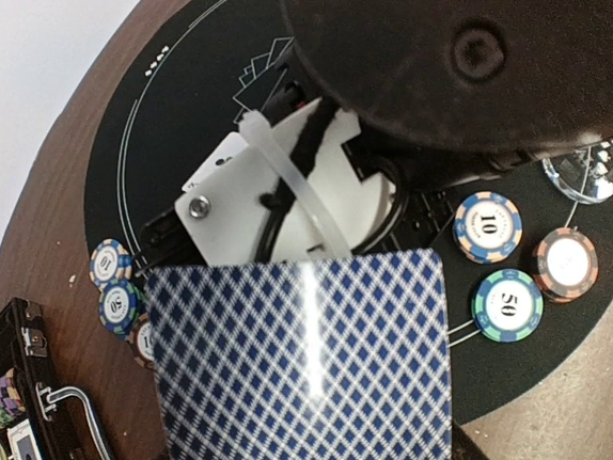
nearer item, the point at column 31, row 225 vs the point at column 80, row 282 ... point at column 80, row 282
camera range to the point at column 89, row 31 (m) ... 0.366
more distant of the point at column 466, row 312 / the point at column 134, row 140 ... point at column 134, row 140
